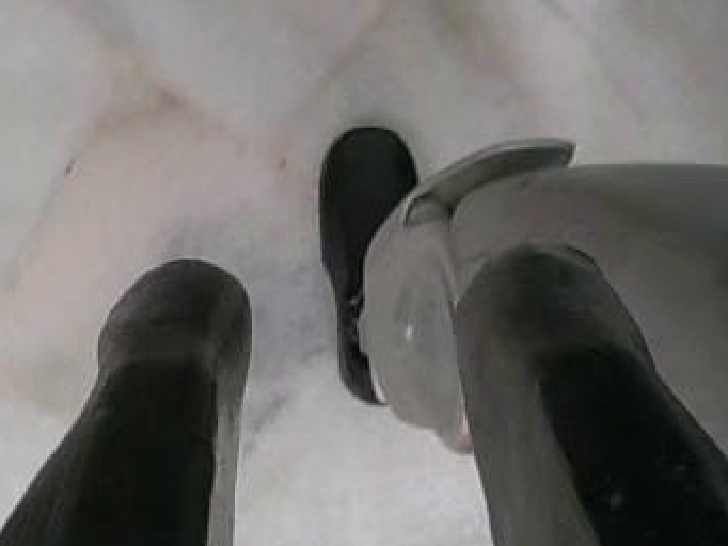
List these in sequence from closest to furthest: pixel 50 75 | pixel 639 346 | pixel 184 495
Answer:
pixel 184 495 < pixel 639 346 < pixel 50 75

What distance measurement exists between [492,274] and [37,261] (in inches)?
21.30

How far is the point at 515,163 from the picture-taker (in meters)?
0.314

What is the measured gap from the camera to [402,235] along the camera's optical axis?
35.3 centimetres

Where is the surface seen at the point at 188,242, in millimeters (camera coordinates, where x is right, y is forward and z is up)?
(-121, 588, 21)

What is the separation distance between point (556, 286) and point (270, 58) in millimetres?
509

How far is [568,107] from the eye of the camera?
1.928 ft

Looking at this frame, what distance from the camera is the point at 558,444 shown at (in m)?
0.071

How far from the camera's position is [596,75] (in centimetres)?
58.6

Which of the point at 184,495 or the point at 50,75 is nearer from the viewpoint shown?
the point at 184,495

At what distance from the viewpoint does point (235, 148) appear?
581 millimetres

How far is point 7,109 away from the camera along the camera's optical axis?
57.0cm

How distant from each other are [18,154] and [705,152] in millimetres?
463

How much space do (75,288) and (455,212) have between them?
36.2 centimetres

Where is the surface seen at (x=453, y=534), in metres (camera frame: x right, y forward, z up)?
(0.062, 0.631, -0.187)

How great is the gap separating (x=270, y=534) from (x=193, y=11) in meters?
0.368

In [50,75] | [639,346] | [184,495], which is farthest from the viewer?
[50,75]

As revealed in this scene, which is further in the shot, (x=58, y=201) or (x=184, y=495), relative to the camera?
(x=58, y=201)

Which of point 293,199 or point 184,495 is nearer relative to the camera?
point 184,495

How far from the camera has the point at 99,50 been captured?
1.862 ft

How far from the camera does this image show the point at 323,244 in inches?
22.96

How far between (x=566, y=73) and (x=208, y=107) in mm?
239

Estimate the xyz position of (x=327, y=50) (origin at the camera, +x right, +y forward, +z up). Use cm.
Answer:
(-2.5, 57.5, 14.8)
